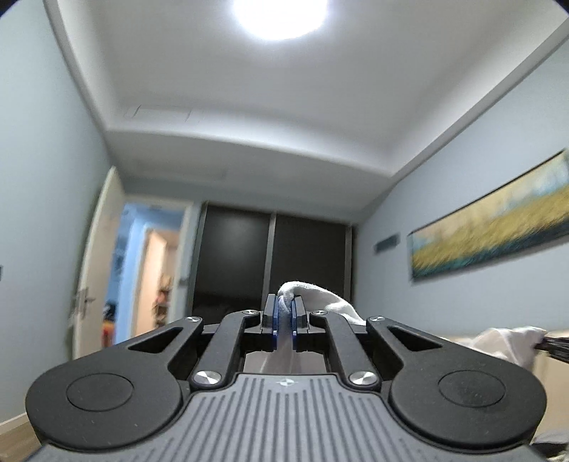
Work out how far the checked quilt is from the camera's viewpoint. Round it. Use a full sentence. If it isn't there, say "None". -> None
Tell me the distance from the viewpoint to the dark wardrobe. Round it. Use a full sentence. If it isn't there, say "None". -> From the lens, the dark wardrobe is about 262 cm away.
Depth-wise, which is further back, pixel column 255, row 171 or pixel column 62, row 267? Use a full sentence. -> Seen from the camera, of pixel column 255, row 171 and pixel column 62, row 267 the further one is pixel column 255, row 171.
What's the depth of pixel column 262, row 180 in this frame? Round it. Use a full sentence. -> The distance between the camera and pixel column 262, row 180 comes out to 239 cm.
